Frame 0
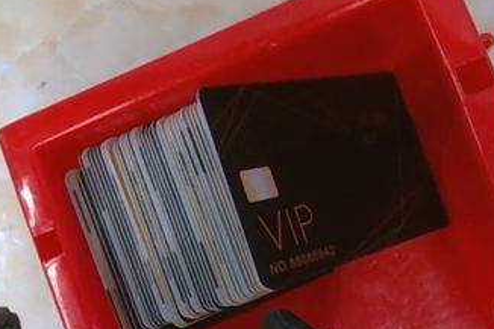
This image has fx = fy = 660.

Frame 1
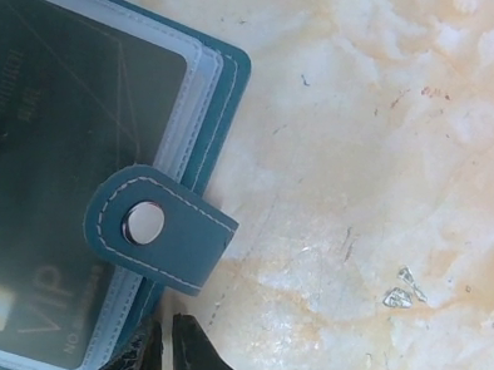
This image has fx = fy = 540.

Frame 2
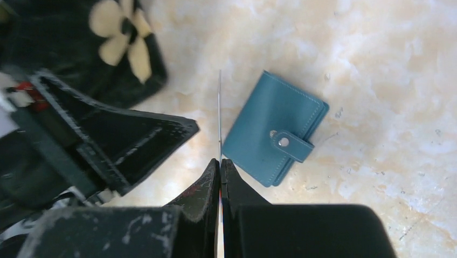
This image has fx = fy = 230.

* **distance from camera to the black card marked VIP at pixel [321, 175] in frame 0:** 18 centimetres.
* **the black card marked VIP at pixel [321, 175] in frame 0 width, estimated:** 6 centimetres.
